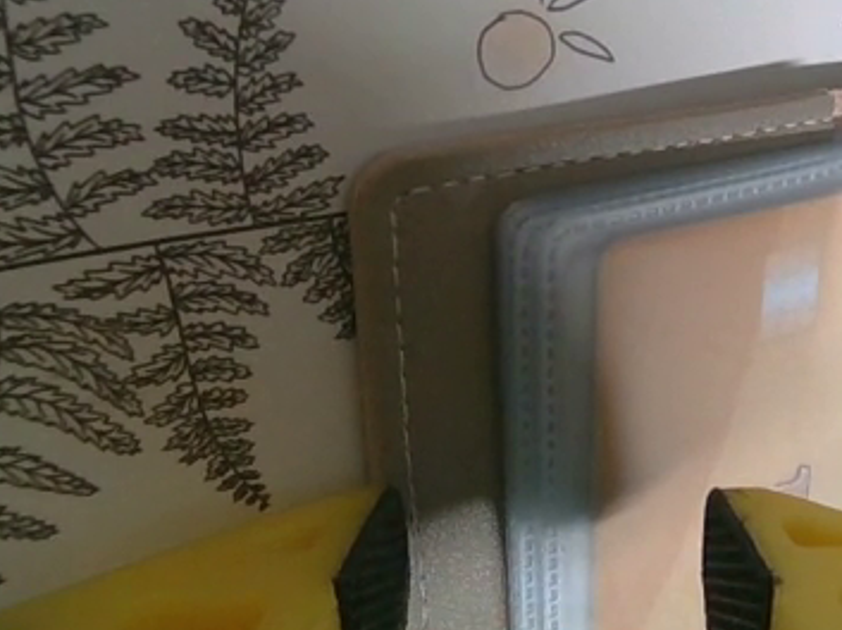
Question: What's the remaining forward stroke to the tan card at (762, 361)?
Answer: 1.8 cm from the fingertips.

Question: Give the horizontal offset in the image from the fingertips to the tan card at (762, 361).
Answer: Close to 2.4 cm right.

